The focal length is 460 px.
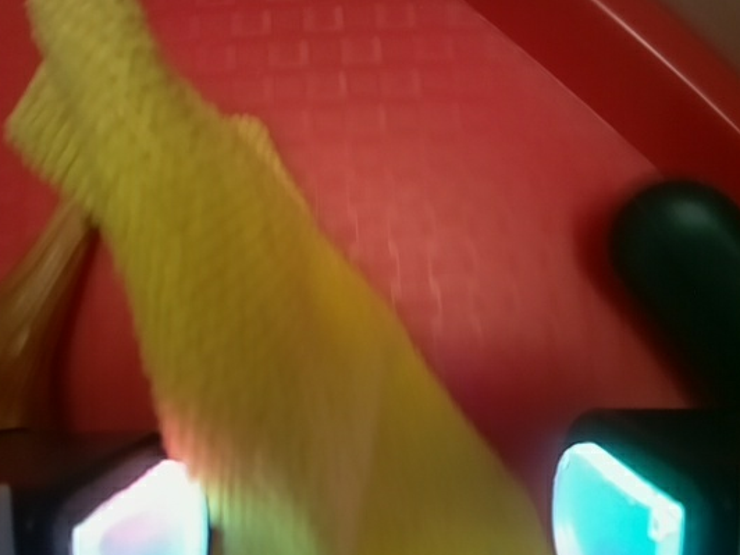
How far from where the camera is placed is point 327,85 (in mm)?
140

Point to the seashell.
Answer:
(6, 341)

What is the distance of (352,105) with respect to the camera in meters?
0.140

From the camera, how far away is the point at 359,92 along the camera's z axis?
141 mm

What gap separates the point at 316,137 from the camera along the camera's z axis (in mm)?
138

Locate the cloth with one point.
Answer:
(253, 370)

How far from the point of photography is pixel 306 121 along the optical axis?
0.138 m
